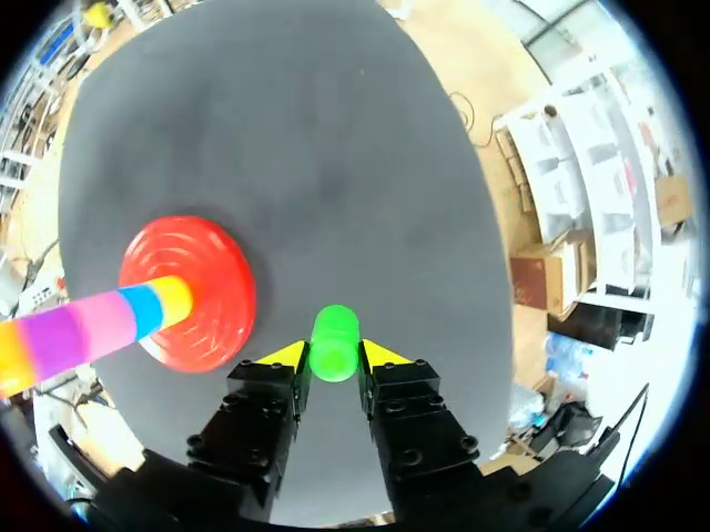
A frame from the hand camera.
> Could you estimate how far the surface at (x=404, y=265) is from the camera, in centimeters? Leave out the unit.
25.1
> depth of the surface at (x=381, y=217)
I need it in centimeters. Leave out the unit.
24.5
> i need the depth for the surface at (x=307, y=316)
I need it in centimeters. Leave out the unit.
24.1
> closest to cam between the surface at (x=234, y=239) and the surface at (x=480, y=280)?
surface at (x=234, y=239)
> I need to know if the surface at (x=465, y=226) is closer than 20 cm to the camera.
nope
> Does the surface at (x=473, y=308) lie beyond 13 cm of the camera?
yep
